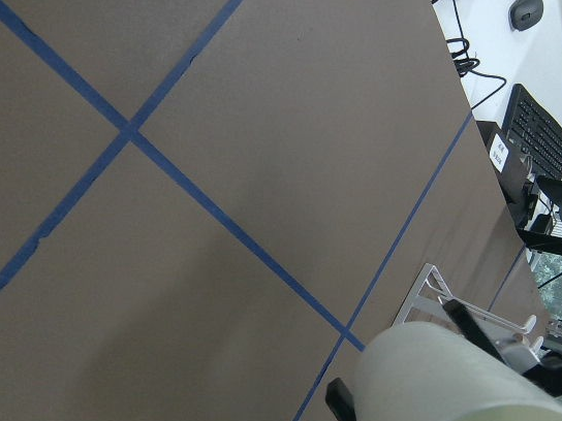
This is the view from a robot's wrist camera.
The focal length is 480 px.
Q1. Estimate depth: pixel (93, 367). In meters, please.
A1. 0.400

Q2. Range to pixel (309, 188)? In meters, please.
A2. 0.530

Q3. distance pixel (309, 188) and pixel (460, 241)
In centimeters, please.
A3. 39.4

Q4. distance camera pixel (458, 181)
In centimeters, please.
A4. 75.7

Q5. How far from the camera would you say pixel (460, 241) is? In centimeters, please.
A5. 80.5

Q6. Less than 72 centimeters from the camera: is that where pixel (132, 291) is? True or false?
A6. true

